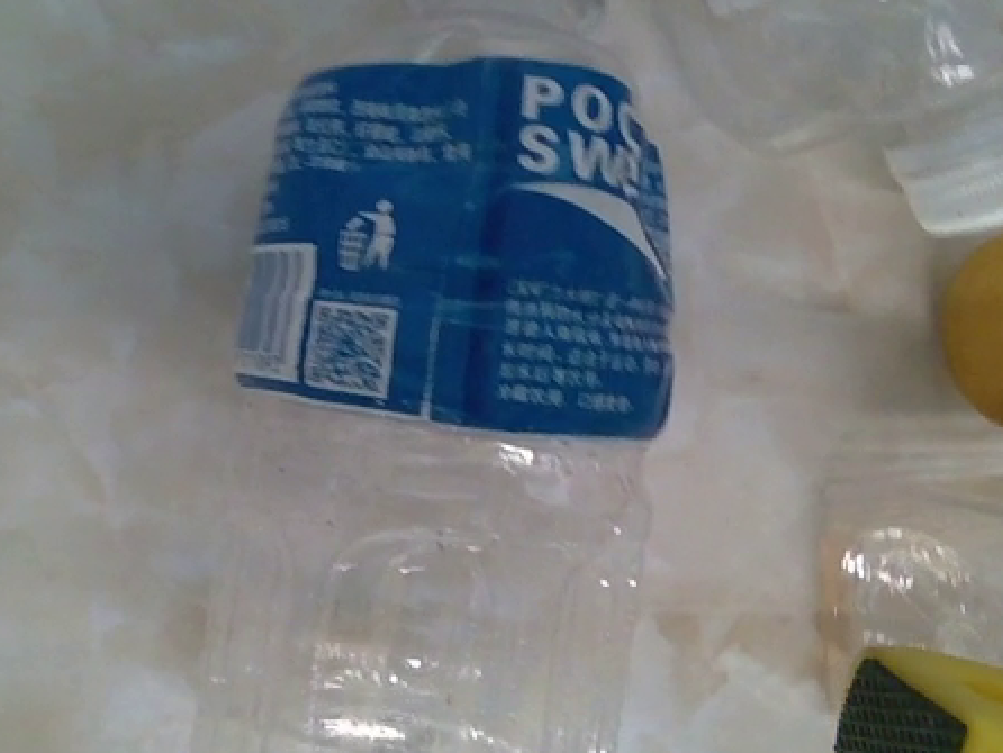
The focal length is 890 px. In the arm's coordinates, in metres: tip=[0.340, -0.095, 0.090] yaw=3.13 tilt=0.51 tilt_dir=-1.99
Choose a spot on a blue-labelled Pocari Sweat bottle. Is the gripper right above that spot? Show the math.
Blue-labelled Pocari Sweat bottle: pixel (448, 491)
Going straight down, the gripper lands at: (316, 545)
Gap right in the image ≈ 0.026 m
Gap up in the image ≈ 0.010 m
Image right, in the arm's axes = (cos(yaw), sin(yaw)) = (cos(3.13), sin(3.13)) = (-1.000, 0.012)
Image up, in the arm's axes = (-sin(yaw), cos(yaw)) = (-0.012, -1.000)
Move = gap right * image right + gap up * image up = 0.026 * (-1.000, 0.012) + 0.010 * (-0.012, -1.000) = (-0.026, -0.010) m
Goal = tip + move = (0.340, -0.095) + (-0.026, -0.010) = (0.314, -0.105) m
Distance to move = sqrt((-0.026)^2 + (-0.010)^2) = 0.028 m
Lined up (within 0.02 m)? 0.028 >= 0.02, so no
